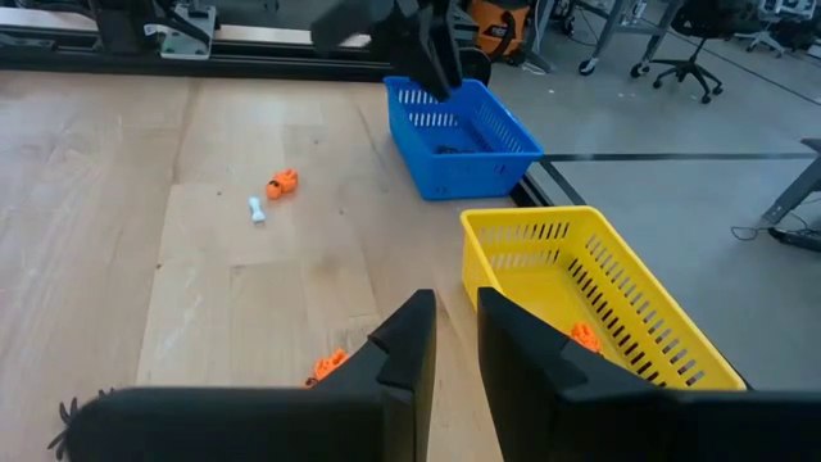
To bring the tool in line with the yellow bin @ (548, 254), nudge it right.
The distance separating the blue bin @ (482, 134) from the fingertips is 36.6 cm.
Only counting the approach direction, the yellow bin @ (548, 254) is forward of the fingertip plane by 20.3 cm.
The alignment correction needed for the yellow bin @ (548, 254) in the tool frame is 9.5 cm to the right and 7.5 cm down.
